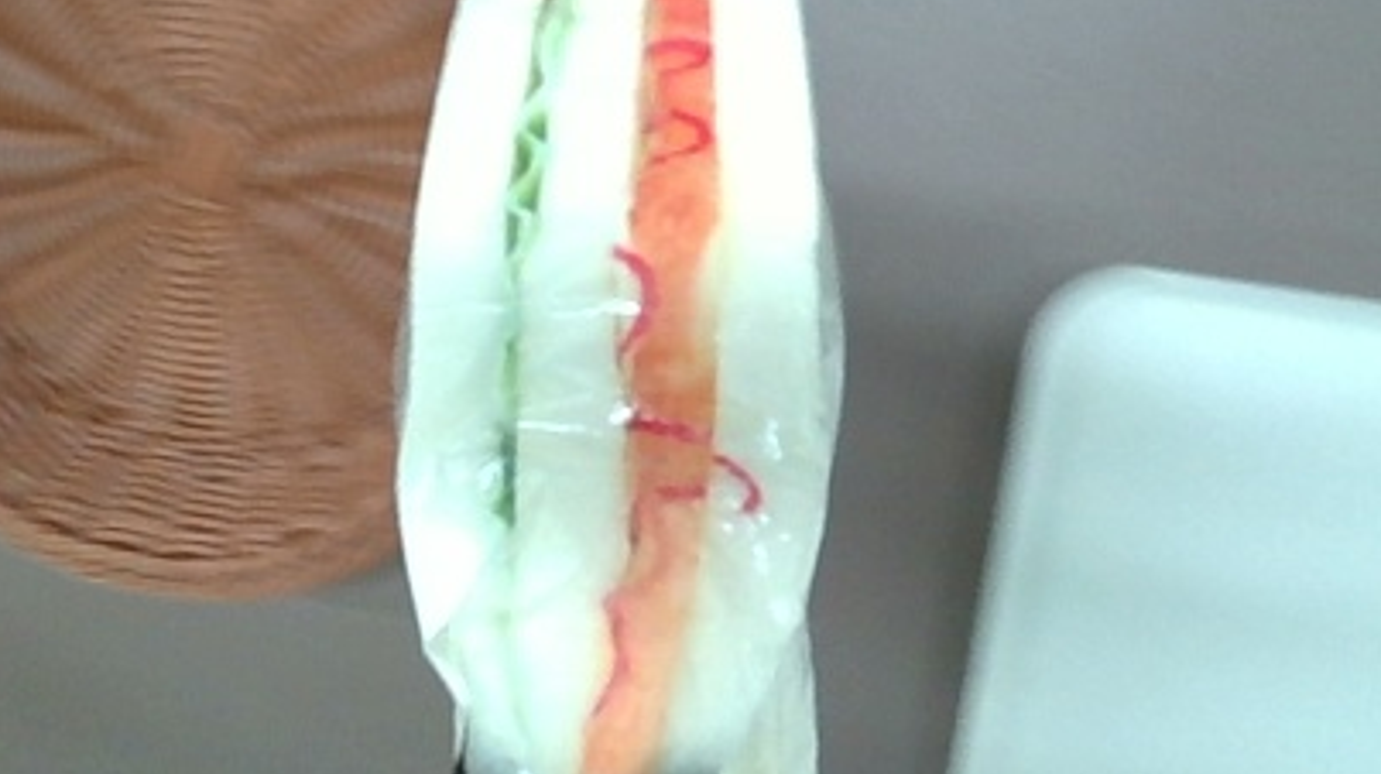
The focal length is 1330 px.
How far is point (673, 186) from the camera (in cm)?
15.7
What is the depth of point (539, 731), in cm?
12.9
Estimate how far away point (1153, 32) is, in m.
0.426
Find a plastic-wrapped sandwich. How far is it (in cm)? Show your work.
Location: (621, 316)
Opposite edges: (404, 507), (821, 528)
Span in pixels = sqrt((821 - 404)**2 + (528 - 507)**2) = 418 px
Real span ~ 4.5 cm
Distance from the camera = focal length * real span / span in pixels = 1330 * 4.5 / 418 = 14.3 cm
